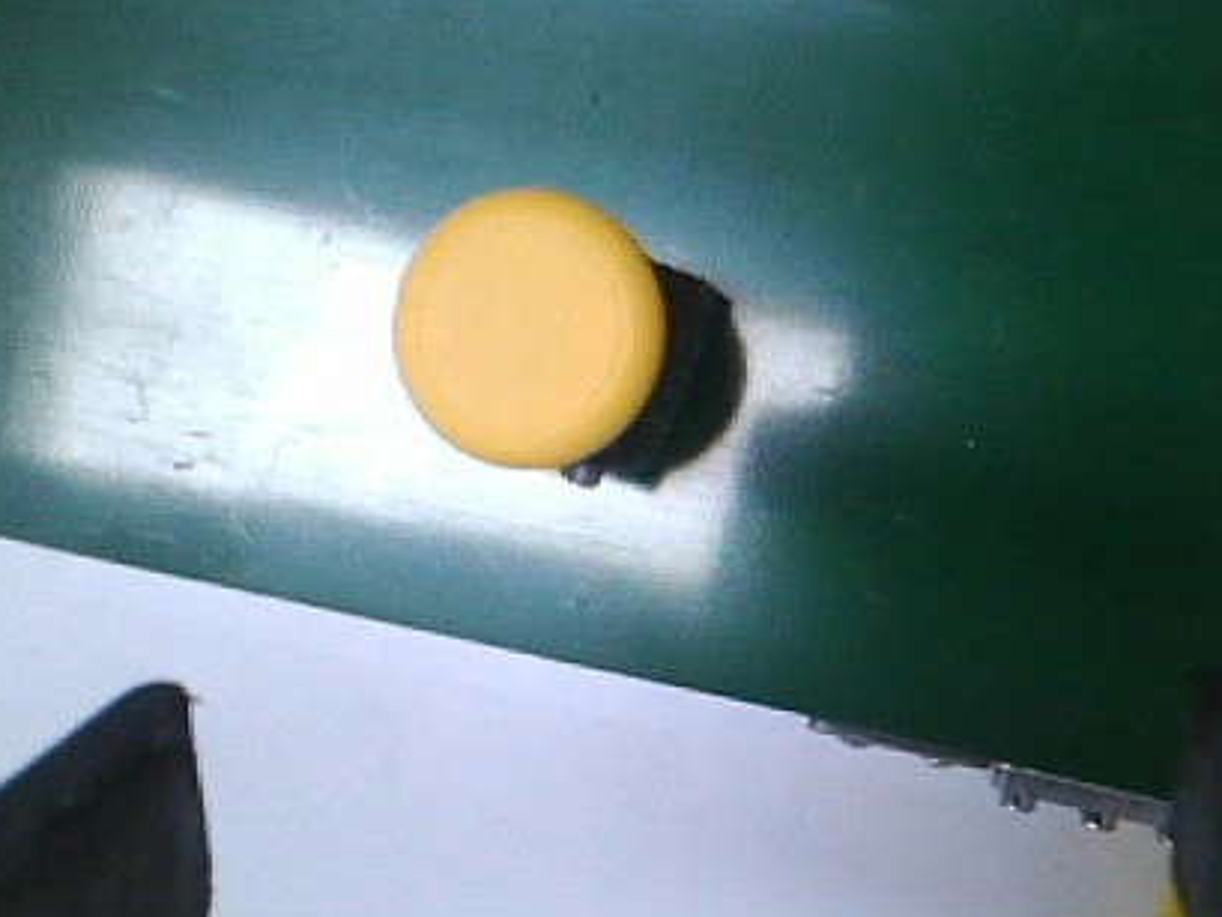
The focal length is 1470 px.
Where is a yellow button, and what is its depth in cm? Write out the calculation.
Position in the image: (530, 318)
Opposite edges: (530, 189), (530, 467)
Span in the image = 467 - 189 = 278 px
Actual span ≈ 3.8 cm
Depth = focal length · actual span / span in the image = 1470 · 3.8 / 278 = 20.1 cm
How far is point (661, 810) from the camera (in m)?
0.341
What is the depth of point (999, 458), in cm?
26.5
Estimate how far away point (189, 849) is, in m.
0.108
